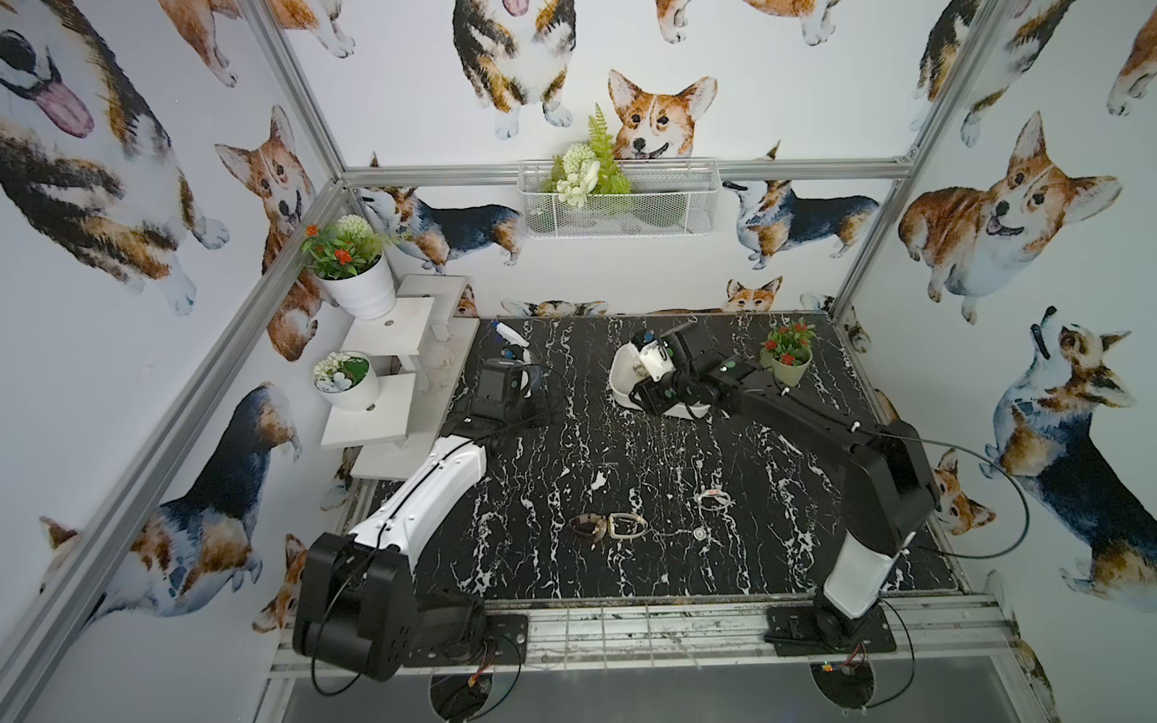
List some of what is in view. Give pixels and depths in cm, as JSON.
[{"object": "white pink band watch", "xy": [708, 499], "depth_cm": 91.0}, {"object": "small white flower pot", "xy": [348, 380], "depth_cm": 80.9}, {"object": "large white flower pot", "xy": [350, 256], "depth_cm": 82.1}, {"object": "white stepped shelf", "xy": [393, 437], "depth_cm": 82.7}, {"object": "green pot red flowers", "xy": [786, 352], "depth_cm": 100.9}, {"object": "green fern white flowers", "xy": [582, 170], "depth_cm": 80.9}]
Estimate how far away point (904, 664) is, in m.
0.73
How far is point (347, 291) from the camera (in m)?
0.86
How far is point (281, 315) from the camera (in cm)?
77.0
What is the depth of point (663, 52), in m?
0.80
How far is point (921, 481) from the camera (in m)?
0.50
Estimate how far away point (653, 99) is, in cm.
86.1
